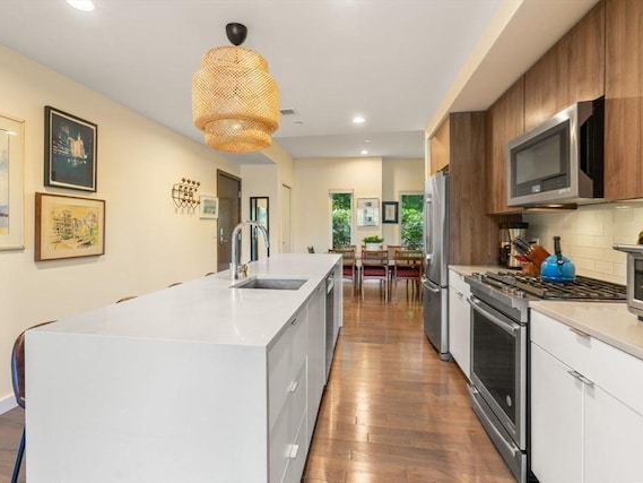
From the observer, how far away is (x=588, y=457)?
1243 mm

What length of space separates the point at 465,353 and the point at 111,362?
2.45 metres

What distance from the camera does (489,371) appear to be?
81.2 inches

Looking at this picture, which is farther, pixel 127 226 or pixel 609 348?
pixel 127 226

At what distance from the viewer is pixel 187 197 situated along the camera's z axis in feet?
15.4

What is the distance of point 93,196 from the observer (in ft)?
10.1

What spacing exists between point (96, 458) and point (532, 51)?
9.30 feet

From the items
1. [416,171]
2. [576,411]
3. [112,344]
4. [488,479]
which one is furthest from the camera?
[416,171]

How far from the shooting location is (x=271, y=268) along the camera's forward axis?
108 inches

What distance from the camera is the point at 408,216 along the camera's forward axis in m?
7.71

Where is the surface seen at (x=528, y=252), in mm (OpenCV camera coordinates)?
(1383, 76, 2427)

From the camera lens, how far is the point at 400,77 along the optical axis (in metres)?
3.02

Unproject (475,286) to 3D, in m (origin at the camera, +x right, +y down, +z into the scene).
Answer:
(0.97, 0.29, 2.27)

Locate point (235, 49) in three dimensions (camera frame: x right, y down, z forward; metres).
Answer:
(-0.45, -1.00, 1.84)

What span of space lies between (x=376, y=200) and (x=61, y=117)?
5.70 metres

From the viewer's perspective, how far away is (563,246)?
2.60m

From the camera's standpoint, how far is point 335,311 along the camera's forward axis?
11.3 feet

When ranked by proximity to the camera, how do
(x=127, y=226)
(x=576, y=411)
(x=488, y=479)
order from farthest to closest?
(x=127, y=226), (x=488, y=479), (x=576, y=411)

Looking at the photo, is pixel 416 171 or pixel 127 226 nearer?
pixel 127 226

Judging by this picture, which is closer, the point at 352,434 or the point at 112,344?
the point at 112,344

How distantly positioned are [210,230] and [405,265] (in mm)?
3145

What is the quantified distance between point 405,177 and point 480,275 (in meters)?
5.55

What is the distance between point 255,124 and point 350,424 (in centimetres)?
186
